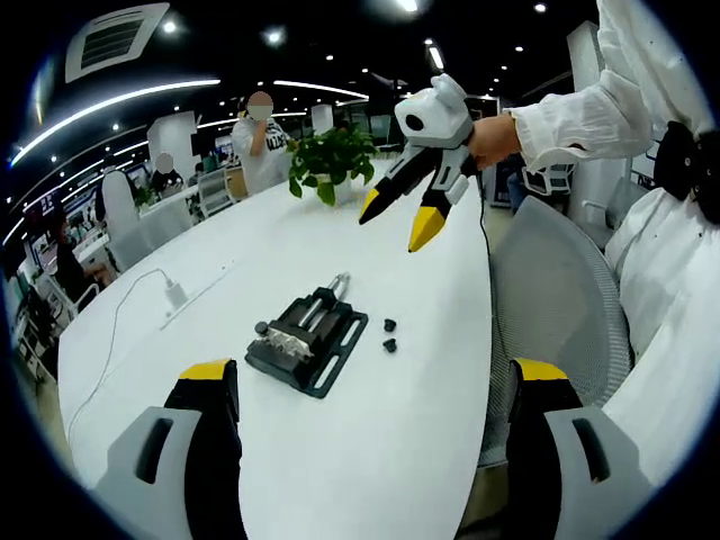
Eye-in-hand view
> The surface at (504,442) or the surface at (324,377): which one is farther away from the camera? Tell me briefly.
The surface at (324,377), I'd say.
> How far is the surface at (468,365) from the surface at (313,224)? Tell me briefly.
Approximately 60.5 centimetres.
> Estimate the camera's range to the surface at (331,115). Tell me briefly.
538.8 centimetres or so.
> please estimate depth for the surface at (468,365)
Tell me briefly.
It's roughly 26.4 centimetres from the lens.
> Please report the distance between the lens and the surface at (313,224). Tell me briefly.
It's roughly 72.6 centimetres from the lens.
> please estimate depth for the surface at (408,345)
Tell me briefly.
Looks like 30.6 centimetres.
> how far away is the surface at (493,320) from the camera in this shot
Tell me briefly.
It's roughly 34.0 centimetres from the lens.
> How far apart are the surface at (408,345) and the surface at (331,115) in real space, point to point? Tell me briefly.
About 655.4 centimetres apart.
